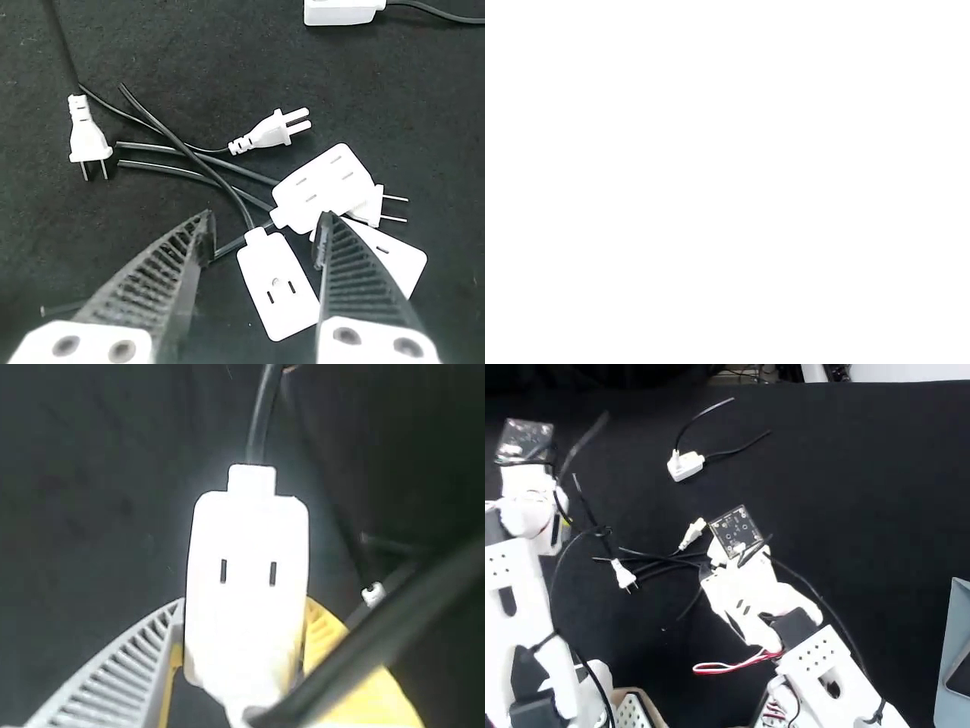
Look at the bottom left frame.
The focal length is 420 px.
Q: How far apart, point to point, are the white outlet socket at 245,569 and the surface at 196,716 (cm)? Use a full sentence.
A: A string stretched from the white outlet socket at 245,569 to the surface at 196,716 would measure 19.3 cm.
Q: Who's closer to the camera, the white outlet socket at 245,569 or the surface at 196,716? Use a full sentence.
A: Of the white outlet socket at 245,569 and the surface at 196,716, the lower depth value goes to the white outlet socket at 245,569.
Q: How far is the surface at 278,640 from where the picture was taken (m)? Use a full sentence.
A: From the lens, the surface at 278,640 is about 0.111 m away.
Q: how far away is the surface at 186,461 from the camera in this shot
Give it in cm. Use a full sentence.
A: The surface at 186,461 is at a depth of 27.1 cm.
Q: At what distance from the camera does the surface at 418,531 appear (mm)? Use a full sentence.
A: The surface at 418,531 lies at roughly 251 mm from the camera.
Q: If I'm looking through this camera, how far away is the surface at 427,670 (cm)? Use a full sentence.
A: The camera sees the surface at 427,670 at a depth of 25.0 cm.
